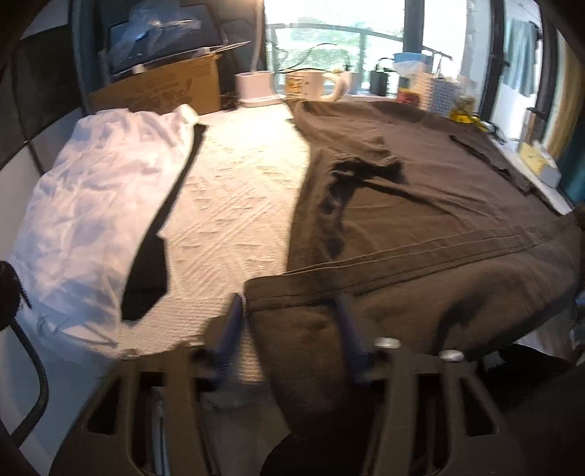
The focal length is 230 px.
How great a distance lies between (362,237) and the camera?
6.03 inches

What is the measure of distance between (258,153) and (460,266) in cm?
22.9

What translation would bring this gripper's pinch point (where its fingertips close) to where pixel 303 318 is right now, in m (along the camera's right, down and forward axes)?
(0.007, 0.005, -0.017)

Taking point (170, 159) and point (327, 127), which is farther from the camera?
point (327, 127)

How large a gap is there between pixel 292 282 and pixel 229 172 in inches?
5.68

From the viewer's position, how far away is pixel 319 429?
0.080 m

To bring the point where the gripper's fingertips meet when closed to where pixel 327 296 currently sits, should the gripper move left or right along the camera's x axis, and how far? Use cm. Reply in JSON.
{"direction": "right", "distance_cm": 2.0}

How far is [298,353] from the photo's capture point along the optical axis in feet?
0.331

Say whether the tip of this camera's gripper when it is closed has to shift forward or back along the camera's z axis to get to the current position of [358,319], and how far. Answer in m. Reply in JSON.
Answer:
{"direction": "back", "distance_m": 0.037}

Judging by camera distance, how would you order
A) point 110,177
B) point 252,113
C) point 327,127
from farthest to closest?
point 252,113, point 327,127, point 110,177

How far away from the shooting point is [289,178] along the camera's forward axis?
206 millimetres

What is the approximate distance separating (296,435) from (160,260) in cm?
13.9

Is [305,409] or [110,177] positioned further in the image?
[110,177]

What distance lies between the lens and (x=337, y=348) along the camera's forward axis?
0.103 metres

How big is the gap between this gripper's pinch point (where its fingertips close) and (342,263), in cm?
3.8

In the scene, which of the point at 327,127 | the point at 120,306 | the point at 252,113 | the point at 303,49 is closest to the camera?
the point at 120,306

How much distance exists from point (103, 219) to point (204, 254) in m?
0.097

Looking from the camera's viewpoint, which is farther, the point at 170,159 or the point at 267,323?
the point at 170,159

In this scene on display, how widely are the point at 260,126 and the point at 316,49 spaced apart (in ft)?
5.782

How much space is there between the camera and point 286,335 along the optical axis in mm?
107

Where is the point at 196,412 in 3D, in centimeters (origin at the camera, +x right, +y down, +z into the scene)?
(-2.6, 4.8, 4.5)

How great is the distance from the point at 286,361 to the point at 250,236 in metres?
0.089

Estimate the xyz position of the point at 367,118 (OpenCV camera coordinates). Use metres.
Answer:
(0.132, -0.211, 0.326)

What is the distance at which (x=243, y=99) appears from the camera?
1.327ft

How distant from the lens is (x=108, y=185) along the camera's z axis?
16.9 cm

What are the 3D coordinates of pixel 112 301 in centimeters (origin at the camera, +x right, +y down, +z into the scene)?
(-11.2, 3.7, 10.5)

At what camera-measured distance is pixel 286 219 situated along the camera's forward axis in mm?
168
